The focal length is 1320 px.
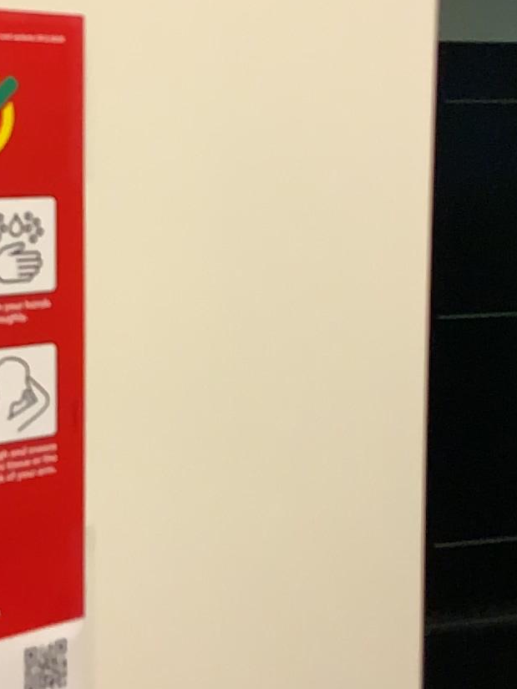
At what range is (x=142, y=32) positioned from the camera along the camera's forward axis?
774mm

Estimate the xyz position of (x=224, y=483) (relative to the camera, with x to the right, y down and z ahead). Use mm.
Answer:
(-23, 90, 863)

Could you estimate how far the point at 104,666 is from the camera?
814 millimetres

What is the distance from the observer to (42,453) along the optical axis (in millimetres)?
760

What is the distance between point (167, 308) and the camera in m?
0.81

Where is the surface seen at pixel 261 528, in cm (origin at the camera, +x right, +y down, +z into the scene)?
(0, 12, 89)

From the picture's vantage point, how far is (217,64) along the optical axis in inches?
32.0

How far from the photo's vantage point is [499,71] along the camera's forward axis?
4168 millimetres

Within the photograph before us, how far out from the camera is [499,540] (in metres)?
4.38

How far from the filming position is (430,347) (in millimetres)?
4291

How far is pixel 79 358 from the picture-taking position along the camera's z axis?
772 millimetres
